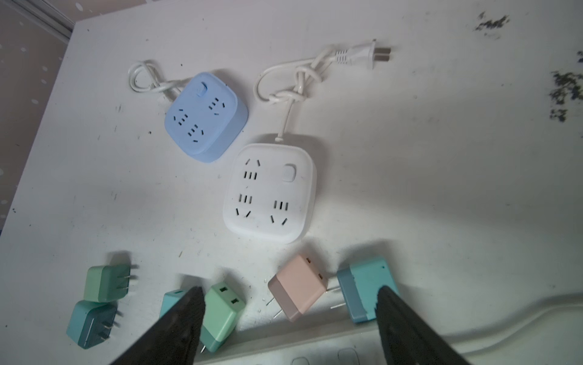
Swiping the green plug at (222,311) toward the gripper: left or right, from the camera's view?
Right

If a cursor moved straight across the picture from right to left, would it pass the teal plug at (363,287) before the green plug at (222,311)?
Yes

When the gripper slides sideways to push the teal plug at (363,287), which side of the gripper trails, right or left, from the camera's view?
Left

